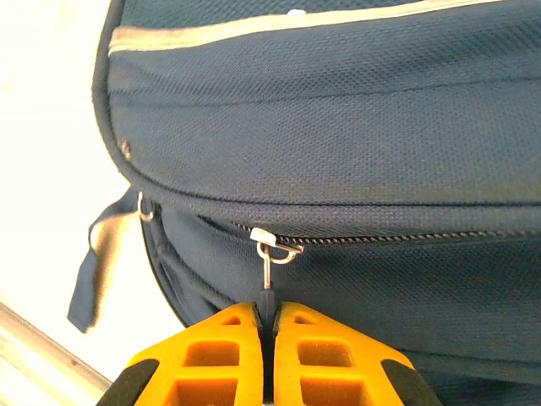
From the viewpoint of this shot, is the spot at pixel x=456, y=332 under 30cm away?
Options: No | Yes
Yes
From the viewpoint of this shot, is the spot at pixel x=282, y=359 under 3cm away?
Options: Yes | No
No
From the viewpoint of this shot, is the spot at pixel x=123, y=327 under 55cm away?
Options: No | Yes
Yes
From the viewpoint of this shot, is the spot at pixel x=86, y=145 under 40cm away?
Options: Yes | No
Yes
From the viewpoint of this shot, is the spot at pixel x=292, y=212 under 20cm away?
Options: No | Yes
Yes
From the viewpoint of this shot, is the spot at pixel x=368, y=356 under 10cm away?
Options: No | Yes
Yes
